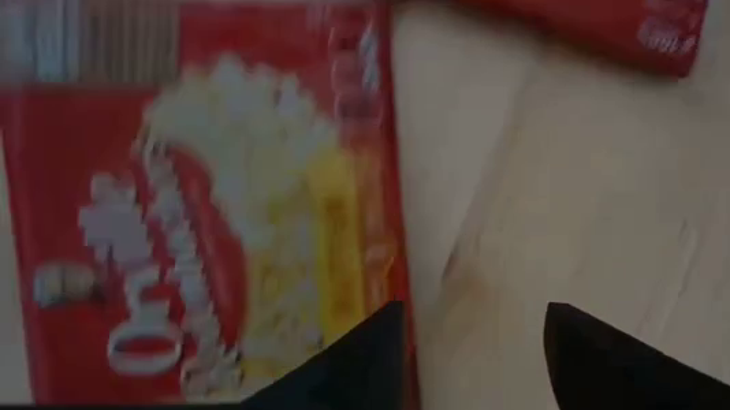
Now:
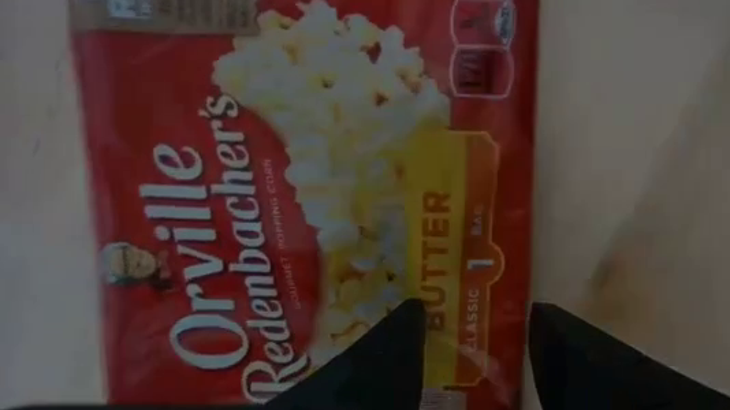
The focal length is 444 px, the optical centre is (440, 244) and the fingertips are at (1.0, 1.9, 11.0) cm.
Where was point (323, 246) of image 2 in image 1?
[247, 251]
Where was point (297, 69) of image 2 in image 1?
[216, 109]
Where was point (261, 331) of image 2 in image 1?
[195, 331]
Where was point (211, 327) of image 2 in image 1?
[147, 332]
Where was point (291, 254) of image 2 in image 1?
[219, 260]
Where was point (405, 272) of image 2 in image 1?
[315, 269]
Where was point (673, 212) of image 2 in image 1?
[494, 218]
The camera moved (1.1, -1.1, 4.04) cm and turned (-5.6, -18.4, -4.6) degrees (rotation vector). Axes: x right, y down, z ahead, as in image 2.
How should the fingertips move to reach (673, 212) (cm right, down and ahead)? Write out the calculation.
Same point in image 1: (494, 218)
Lens distortion: small, but the point shifts too little to triangulate reliably
Depth ≈ 10.6 cm
Right of the camera = (x − centre x) × depth / focal length = (673 − 440) × 10.6 / 444 = 5.6 cm
Down from the camera = (y − centre y) × depth / focal length = (212 − 244) × 10.6 / 444 = -0.8 cm
Offset = (right, down, depth) − fingertips = (5.6, -0.8, 10.6) − (1.0, 1.9, 11.0) = (4.6, -2.7, -0.4) cm
Would closing now pinch that exact spot? no
